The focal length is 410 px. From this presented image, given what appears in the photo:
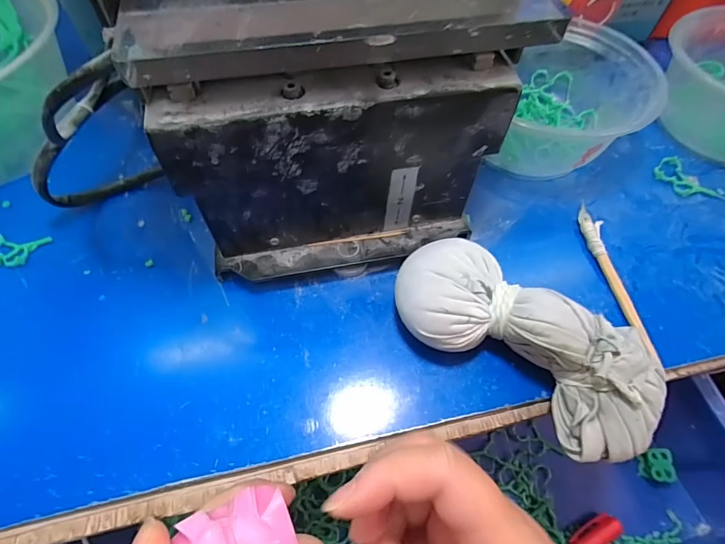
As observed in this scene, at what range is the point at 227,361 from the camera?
0.728ft

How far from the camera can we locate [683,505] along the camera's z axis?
31.0 cm

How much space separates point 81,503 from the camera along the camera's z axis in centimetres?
18.7

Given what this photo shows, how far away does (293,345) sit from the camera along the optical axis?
228mm

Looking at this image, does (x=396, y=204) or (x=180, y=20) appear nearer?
(x=180, y=20)

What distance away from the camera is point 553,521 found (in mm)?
308

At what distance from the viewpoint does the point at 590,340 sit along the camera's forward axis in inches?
7.50

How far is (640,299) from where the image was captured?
0.800ft

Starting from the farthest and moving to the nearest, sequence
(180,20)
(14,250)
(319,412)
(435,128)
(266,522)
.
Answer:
1. (14,250)
2. (319,412)
3. (435,128)
4. (266,522)
5. (180,20)

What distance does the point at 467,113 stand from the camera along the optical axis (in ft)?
0.590

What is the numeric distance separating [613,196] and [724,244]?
0.073 metres

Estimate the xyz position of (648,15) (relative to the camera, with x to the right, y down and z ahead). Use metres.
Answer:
(0.239, -0.214, 0.339)

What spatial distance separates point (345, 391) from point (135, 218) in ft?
0.605

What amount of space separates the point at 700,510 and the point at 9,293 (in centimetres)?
49.8

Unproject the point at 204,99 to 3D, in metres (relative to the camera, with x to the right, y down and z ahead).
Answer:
(-0.063, -0.069, 0.162)

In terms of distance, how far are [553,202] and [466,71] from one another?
143mm

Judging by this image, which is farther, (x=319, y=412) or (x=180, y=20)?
(x=319, y=412)

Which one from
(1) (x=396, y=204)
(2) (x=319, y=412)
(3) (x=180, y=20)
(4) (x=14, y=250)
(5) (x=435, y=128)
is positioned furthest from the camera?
(4) (x=14, y=250)

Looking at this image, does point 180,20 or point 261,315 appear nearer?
point 180,20

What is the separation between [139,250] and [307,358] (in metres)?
0.133

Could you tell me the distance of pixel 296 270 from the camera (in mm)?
237

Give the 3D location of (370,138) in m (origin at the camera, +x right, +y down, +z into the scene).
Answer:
(0.004, -0.060, 0.180)

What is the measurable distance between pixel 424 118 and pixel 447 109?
0.035 feet
